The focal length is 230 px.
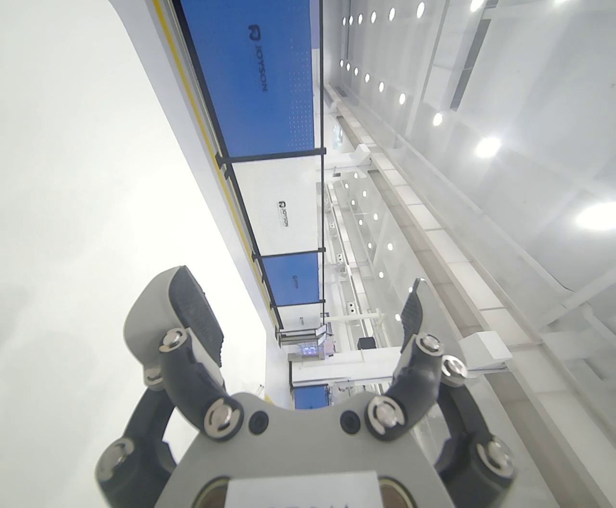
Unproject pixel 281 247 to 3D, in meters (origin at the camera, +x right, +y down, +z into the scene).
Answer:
(-0.276, -0.266, 2.858)

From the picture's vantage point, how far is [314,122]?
6.676 feet

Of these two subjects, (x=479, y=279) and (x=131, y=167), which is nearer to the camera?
(x=131, y=167)

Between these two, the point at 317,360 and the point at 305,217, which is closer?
the point at 305,217

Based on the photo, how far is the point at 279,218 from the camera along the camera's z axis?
2.574 meters

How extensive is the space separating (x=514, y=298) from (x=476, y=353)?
3.760ft

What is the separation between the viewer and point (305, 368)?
13.872ft

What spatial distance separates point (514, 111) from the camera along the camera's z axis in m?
2.865

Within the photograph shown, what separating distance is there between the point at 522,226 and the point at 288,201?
329.7cm

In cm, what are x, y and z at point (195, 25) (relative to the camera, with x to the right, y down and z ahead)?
(-79.8, -179.9, 155.1)

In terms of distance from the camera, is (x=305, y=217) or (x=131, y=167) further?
(x=305, y=217)

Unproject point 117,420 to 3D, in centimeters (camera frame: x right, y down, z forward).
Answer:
(-19.9, 16.2, 22.6)

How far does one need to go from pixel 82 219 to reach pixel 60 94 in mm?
117

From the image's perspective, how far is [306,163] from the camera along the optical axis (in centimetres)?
220.4

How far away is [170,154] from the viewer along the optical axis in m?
0.371

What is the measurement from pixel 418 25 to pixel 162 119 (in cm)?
651.4

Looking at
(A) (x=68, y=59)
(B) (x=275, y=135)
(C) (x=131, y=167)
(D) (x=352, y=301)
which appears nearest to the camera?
(A) (x=68, y=59)

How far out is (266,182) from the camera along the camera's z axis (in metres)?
2.320

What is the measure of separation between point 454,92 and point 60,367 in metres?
5.609

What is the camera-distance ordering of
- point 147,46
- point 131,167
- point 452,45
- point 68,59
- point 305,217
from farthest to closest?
point 452,45
point 305,217
point 147,46
point 131,167
point 68,59

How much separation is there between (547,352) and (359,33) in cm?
894.8

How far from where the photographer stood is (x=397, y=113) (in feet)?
17.252

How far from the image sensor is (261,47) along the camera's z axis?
1.660m
